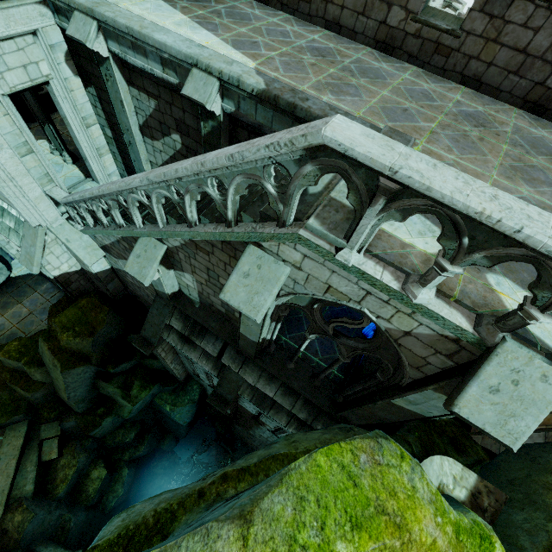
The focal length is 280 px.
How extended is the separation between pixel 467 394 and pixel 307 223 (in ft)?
8.50

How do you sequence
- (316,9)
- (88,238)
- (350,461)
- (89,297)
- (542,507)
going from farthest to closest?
(89,297) → (88,238) → (316,9) → (542,507) → (350,461)

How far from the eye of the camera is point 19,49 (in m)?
6.50

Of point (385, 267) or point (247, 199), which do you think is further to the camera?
point (247, 199)

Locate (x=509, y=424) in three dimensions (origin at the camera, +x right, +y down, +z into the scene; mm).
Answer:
(2468, 1574, 2920)

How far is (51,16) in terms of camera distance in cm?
657

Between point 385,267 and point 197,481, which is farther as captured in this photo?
point 197,481

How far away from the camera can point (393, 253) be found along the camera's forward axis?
3400 millimetres

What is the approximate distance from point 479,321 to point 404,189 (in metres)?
1.79

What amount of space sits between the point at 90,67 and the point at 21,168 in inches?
132

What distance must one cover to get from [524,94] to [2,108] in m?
12.0

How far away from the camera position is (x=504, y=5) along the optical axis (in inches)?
209

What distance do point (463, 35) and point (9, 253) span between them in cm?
2124

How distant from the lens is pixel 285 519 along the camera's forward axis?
237 centimetres

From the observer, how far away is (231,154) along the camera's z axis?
3.11 m

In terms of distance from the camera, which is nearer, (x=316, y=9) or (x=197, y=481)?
(x=197, y=481)

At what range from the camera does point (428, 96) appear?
586 cm

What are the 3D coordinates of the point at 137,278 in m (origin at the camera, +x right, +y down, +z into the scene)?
(-3.39, 0.05, 6.76)

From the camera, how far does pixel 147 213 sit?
6766mm

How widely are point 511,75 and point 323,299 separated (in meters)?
6.46

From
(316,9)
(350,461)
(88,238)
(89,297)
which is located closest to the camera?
(350,461)

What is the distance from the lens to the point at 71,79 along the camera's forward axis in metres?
7.56

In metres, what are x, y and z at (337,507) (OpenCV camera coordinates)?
(0.55, 2.06, 2.46)
